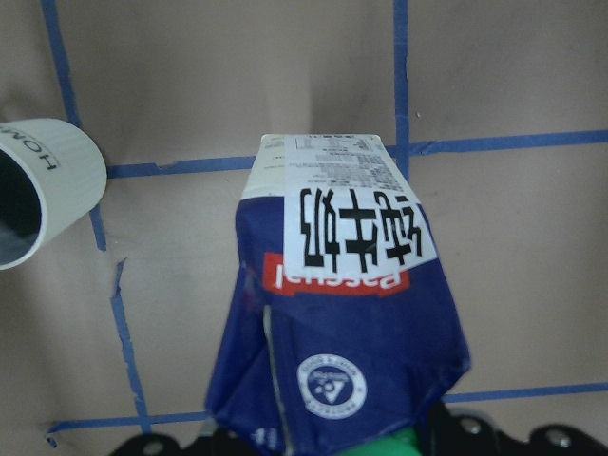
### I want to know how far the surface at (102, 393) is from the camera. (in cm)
About 40.9 centimetres.

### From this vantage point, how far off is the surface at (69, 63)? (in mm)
About 315 millimetres.

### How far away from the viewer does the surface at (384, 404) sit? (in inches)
About 4.3 inches.

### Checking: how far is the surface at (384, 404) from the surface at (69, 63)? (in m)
About 0.322 metres.

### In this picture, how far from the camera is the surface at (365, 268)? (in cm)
About 14.0 centimetres.

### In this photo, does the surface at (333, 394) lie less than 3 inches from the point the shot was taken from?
No.

